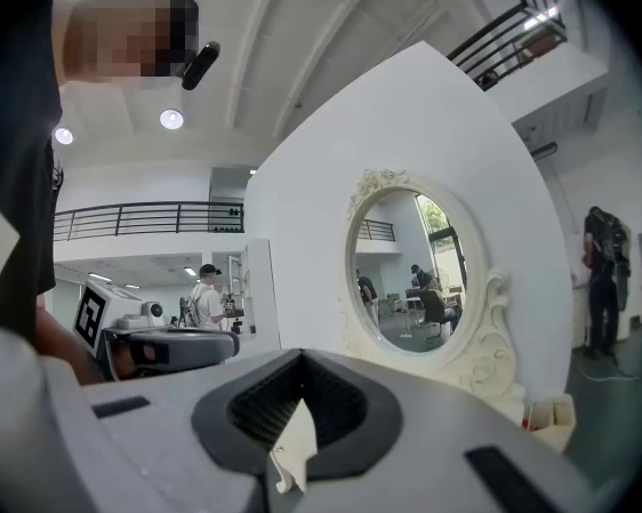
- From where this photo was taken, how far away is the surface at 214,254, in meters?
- I'd say 3.235 m.
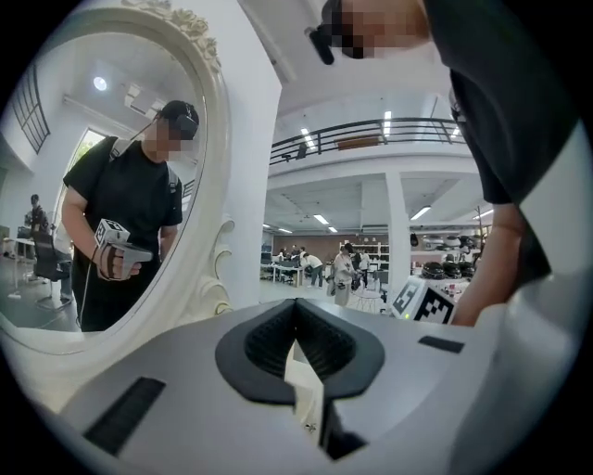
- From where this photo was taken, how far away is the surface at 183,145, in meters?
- I'd say 0.197 m.
